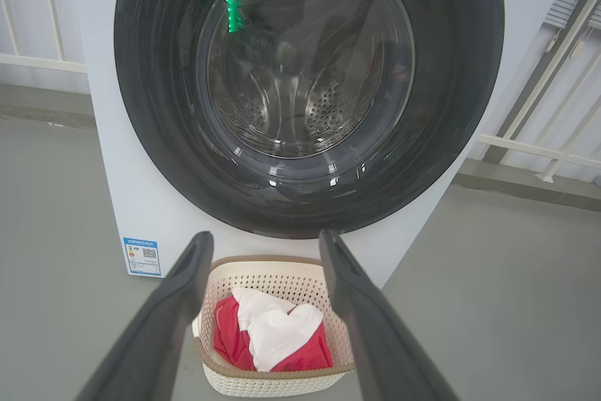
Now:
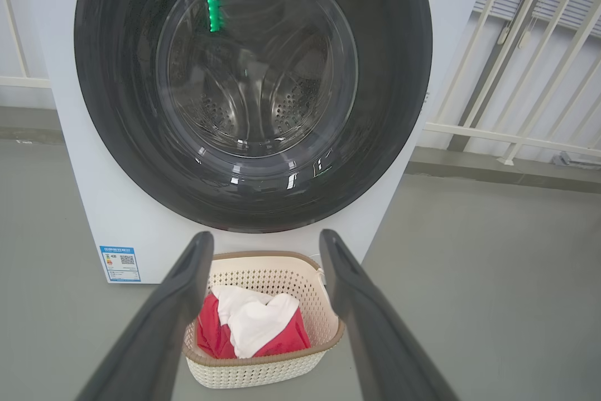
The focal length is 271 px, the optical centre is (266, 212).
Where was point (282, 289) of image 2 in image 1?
[304, 296]
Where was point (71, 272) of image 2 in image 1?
[93, 260]
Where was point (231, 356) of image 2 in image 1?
[249, 366]
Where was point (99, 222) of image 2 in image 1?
[124, 214]
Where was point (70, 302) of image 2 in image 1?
[90, 291]
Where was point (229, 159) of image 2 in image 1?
[262, 158]
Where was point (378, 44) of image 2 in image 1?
[438, 47]
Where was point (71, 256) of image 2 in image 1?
[94, 243]
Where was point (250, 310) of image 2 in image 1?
[271, 318]
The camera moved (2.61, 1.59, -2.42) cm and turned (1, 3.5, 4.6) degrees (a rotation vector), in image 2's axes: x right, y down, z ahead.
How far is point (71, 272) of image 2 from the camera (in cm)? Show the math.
Same point in image 1: (93, 260)
Lens distortion: small
Without the rotation = (93, 260) rotated by (-1, -3.5, -4.6) degrees = (73, 282)
Disparity in y = 282 - 272 = 10 px
Pixels from centre = 282 - 212 = 70 px
Depth = (focal length * move down - pixels from centre * move ahead) / disparity = (271 * 1.59 - 70 * (-2.42)) / 10 = (430.89 - (-169.4)) / 10 = 600.29 / 10 = 60.0 cm
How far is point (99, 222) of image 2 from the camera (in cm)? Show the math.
Same point in image 1: (124, 214)
Lens distortion: small
Without the rotation = (124, 214) rotated by (-1, -3.5, -4.6) degrees = (103, 231)
Disparity in y = 231 - 222 = 9 px, too small to triangulate
Depth ≈ 53.6 cm
